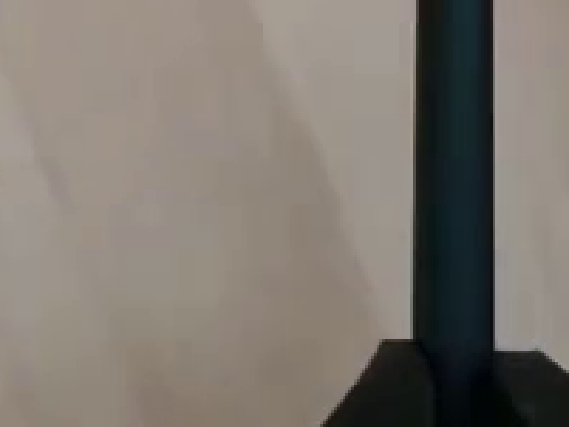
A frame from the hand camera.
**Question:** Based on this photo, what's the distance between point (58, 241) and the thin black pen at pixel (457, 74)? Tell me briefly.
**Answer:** It's about 85 millimetres.

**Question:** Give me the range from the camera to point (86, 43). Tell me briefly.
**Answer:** I'd estimate 168 millimetres.

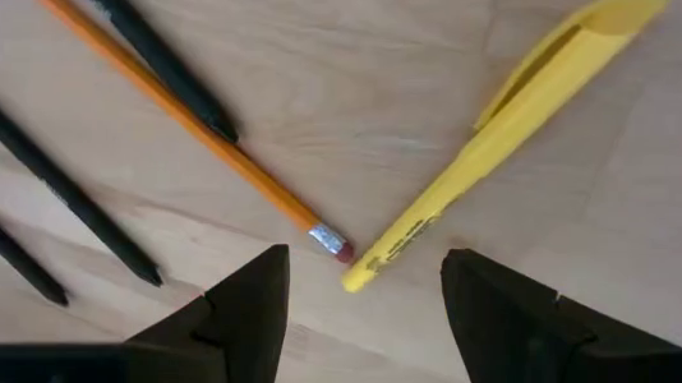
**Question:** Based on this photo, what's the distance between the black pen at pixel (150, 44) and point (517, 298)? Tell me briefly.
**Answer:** It's about 149 millimetres.

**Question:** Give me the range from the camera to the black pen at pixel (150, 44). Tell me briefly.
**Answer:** I'd estimate 152 millimetres.

